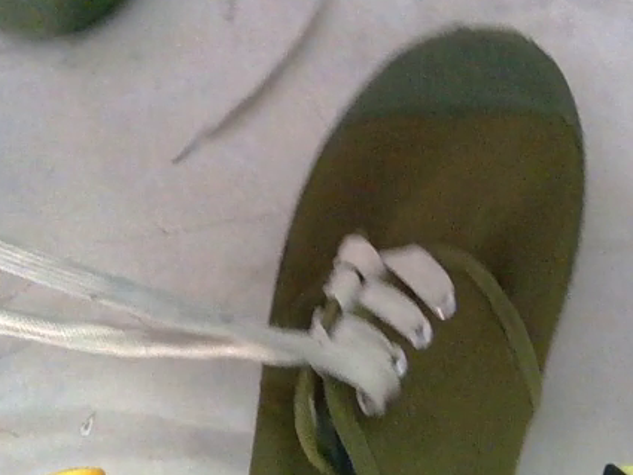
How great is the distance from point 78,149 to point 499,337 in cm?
23.8

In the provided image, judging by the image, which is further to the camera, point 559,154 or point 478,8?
point 478,8

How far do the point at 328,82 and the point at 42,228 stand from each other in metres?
0.160

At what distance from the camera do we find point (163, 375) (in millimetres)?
251

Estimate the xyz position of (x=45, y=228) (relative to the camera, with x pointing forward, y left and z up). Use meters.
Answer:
(0.300, 0.136, 0.004)

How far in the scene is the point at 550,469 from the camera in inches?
7.51

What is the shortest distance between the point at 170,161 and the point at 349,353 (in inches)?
6.65

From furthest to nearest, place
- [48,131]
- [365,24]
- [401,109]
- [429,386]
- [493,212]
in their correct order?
[48,131] → [365,24] → [401,109] → [493,212] → [429,386]

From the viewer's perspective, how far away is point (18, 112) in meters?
0.333

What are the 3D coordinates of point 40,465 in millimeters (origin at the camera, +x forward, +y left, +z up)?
(257, 122, -101)

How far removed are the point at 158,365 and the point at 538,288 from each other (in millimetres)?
162

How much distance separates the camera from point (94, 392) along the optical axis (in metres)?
0.260

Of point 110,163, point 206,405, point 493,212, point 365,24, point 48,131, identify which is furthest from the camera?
point 48,131

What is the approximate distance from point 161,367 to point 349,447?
12.6 centimetres

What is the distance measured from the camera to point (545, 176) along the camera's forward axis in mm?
185

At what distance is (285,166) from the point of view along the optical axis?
265 mm

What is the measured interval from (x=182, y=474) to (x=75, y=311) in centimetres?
9.5

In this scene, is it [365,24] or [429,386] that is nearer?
[429,386]

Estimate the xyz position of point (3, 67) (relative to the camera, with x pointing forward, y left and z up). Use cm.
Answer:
(34.9, 17.8, 9.6)

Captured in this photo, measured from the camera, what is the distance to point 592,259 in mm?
209

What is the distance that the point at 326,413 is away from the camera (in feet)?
0.530

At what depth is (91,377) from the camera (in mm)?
263

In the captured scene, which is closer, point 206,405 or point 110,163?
point 206,405
